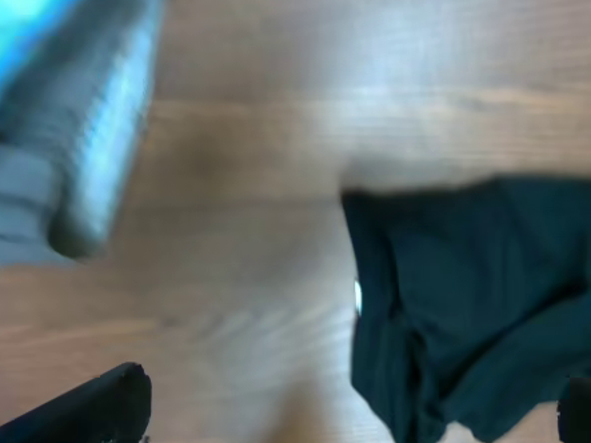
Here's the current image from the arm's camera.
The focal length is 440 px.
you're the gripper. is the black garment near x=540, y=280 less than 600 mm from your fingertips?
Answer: Yes
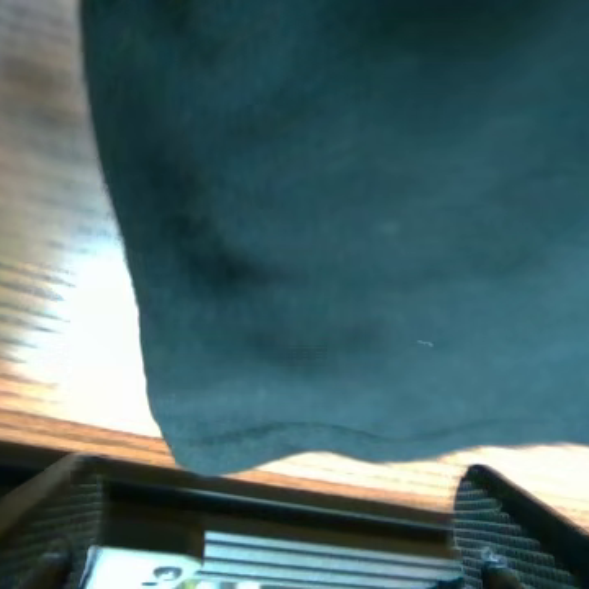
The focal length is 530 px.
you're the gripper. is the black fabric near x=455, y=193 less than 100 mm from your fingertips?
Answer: Yes
